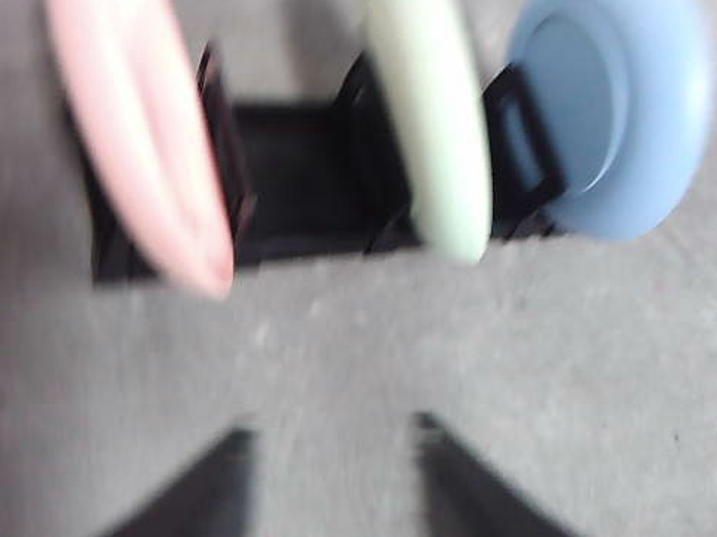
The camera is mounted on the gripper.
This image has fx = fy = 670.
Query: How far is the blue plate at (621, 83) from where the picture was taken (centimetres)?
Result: 40.4
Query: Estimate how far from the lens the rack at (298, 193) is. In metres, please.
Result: 0.462
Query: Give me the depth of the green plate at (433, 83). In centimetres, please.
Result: 32.2
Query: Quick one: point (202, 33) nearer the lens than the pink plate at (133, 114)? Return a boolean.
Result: false
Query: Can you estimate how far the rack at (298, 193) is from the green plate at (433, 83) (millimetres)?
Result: 164
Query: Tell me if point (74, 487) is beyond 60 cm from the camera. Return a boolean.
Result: false
